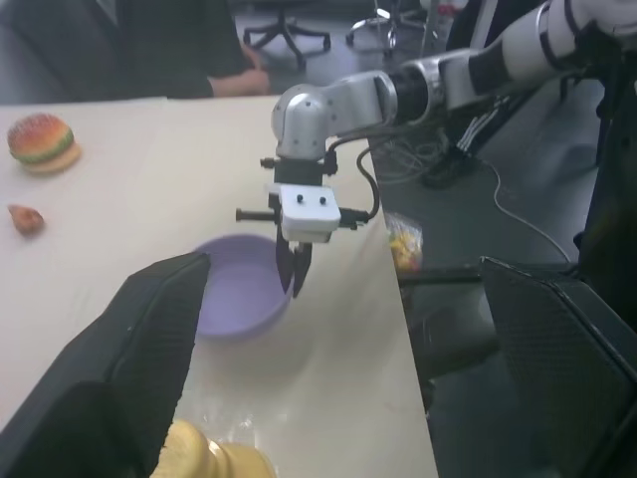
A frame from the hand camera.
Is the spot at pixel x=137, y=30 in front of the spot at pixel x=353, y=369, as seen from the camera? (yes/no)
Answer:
No
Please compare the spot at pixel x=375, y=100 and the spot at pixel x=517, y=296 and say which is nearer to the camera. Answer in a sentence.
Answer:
I'd say the spot at pixel x=517, y=296.
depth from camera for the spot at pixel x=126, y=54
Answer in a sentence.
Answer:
The spot at pixel x=126, y=54 sits about 90.6 cm away.
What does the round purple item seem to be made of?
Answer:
Plastic
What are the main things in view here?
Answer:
A robot arm, a pale table, a purple bowl, a toy burger, a small brownish item, a yellow object and some office chair bases.
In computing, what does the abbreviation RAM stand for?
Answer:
Random access memory
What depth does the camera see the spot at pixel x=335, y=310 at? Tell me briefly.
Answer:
Close to 43.8 cm.
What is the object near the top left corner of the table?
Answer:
A toy burger
